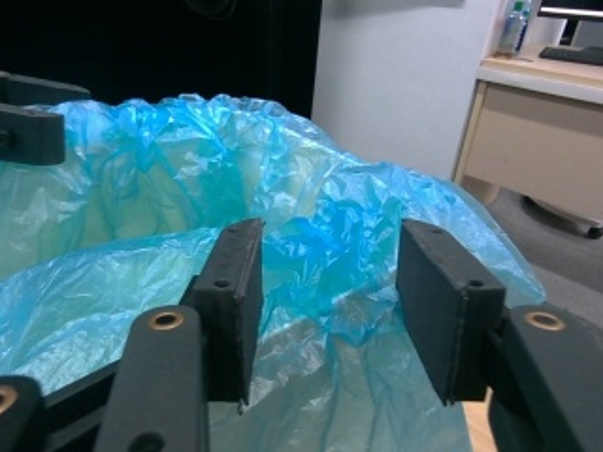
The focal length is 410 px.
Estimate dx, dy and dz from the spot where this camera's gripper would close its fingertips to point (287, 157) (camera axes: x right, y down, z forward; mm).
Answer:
(-15, -43, 91)

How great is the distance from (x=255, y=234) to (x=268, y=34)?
1548mm

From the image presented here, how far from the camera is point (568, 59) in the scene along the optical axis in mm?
1374

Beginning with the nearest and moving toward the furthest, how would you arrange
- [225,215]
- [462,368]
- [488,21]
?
[462,368] → [225,215] → [488,21]

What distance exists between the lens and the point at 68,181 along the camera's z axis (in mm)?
198

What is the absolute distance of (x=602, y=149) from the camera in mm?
1221

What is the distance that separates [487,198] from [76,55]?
5.707ft

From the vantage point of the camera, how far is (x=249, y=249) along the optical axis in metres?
0.09

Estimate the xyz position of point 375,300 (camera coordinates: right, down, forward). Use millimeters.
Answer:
(20, 20, 113)

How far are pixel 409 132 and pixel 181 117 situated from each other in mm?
1517

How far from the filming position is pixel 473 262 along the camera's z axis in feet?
0.27

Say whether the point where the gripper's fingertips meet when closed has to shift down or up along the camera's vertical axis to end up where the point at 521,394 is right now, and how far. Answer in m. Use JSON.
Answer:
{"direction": "down", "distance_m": 0.018}

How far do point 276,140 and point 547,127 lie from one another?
137.4cm

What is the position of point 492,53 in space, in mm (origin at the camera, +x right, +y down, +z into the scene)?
(637, -575, 1364)

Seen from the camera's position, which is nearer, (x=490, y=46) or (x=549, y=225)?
(x=490, y=46)

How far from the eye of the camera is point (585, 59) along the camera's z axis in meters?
1.36

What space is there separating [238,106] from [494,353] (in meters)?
0.20

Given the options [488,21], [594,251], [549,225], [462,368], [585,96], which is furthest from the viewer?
[549,225]

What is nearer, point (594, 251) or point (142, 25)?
point (142, 25)

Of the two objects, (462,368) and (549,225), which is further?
(549,225)

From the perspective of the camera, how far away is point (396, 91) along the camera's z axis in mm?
1588

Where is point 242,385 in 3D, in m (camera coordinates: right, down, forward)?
(-0.011, 0.030, 0.078)

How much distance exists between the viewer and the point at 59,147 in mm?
182

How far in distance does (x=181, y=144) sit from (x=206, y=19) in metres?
1.46

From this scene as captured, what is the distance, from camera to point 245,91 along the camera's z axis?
168.8 centimetres

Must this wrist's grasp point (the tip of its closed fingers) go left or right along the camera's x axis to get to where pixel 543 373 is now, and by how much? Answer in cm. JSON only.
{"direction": "right", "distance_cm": 2.6}

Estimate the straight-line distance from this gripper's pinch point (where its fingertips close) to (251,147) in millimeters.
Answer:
118
